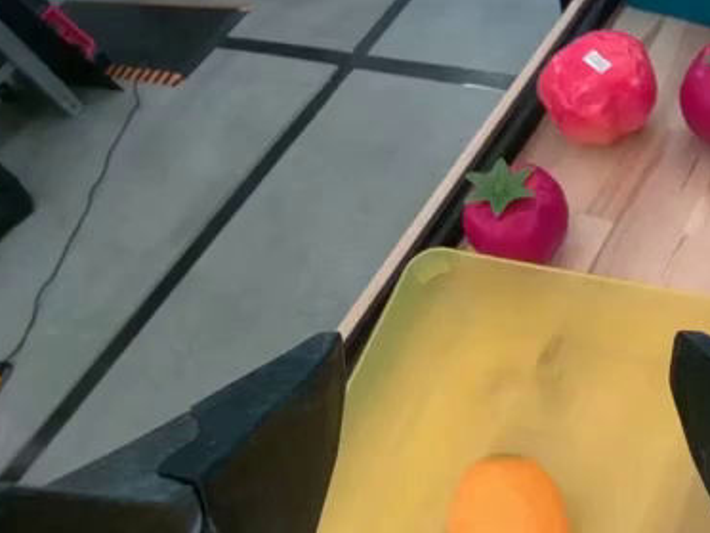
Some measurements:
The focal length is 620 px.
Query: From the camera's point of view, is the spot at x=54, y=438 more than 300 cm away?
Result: No
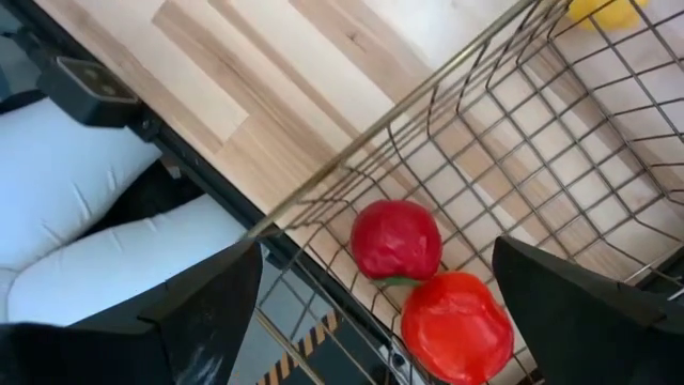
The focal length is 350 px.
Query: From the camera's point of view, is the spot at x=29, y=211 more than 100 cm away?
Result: No
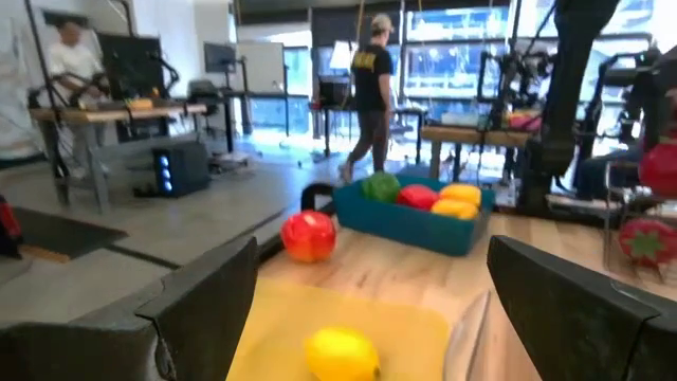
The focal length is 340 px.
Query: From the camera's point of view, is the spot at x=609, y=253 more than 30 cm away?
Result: Yes
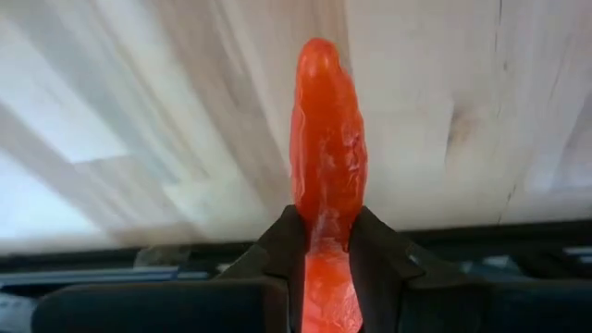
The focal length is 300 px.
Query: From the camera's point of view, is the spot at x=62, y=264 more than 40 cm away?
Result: No
